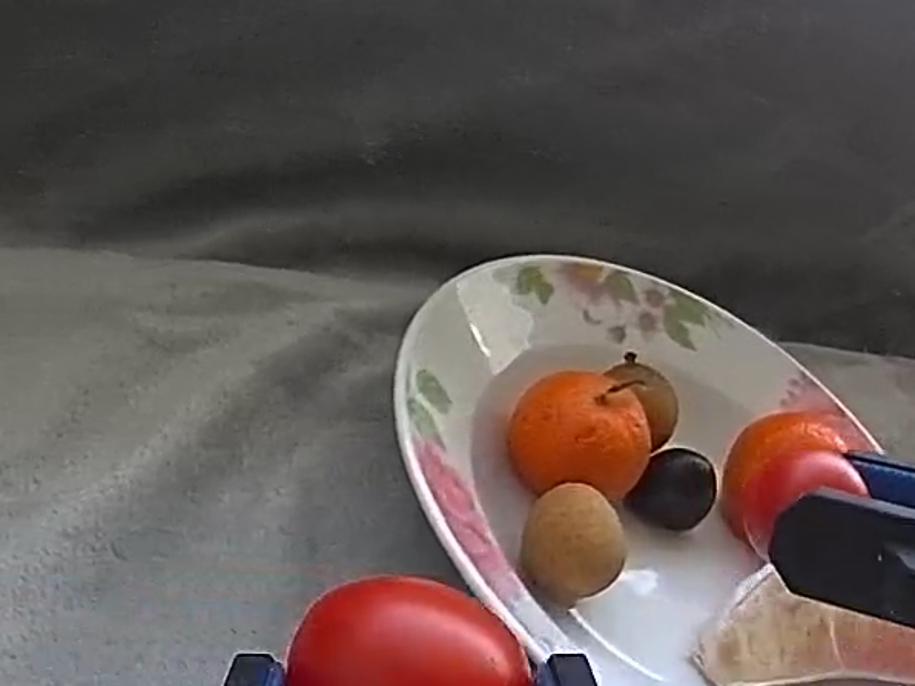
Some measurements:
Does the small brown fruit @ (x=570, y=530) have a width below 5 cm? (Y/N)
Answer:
Y
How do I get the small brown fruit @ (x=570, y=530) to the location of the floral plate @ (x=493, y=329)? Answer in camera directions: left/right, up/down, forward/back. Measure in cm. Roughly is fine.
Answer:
Left 1 cm; up 5 cm; forward 4 cm
